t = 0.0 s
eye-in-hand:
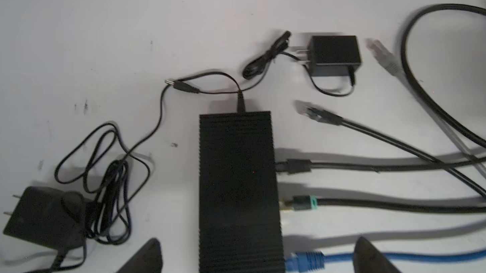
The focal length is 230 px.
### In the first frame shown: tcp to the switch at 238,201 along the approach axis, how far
Close to 7.6 cm.

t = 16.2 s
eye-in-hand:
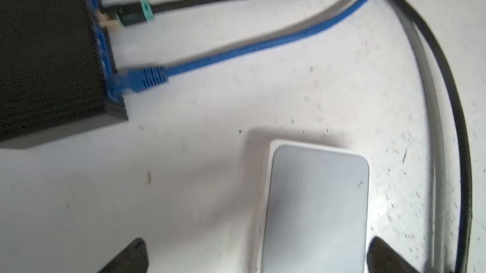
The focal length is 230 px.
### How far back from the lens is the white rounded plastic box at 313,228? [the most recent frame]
14.1 cm or so.

